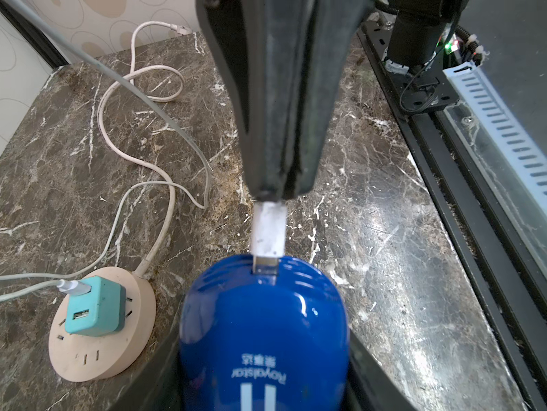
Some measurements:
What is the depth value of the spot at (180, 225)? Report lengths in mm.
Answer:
298 mm.
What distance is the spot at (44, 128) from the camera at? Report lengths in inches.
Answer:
17.2 in.
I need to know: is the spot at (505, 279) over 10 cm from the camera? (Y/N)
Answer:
Y.
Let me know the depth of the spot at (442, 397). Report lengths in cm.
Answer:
19.6 cm.
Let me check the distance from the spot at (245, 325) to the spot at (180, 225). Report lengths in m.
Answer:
0.261 m.
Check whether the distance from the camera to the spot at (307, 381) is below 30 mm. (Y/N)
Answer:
N.
